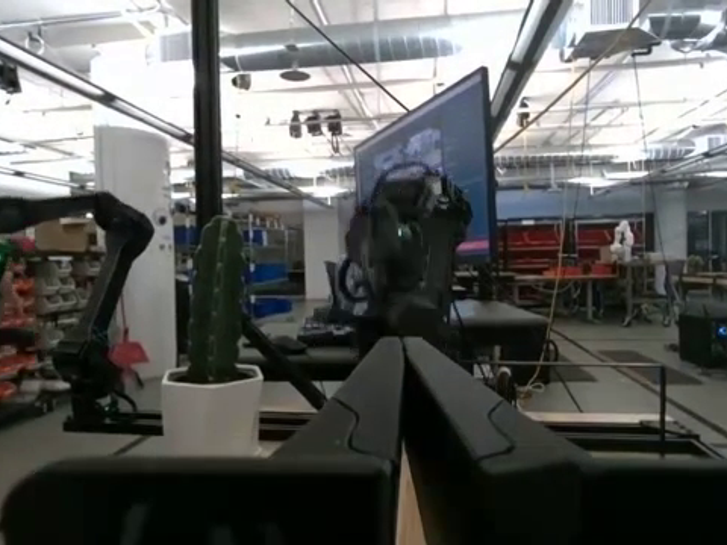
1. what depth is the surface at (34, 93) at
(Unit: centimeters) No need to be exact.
Depth: 416 centimeters.
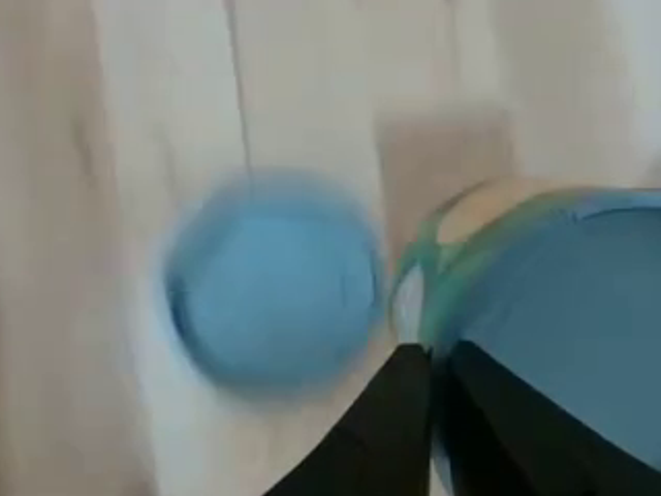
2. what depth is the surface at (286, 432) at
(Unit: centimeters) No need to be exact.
Depth: 22 centimeters.
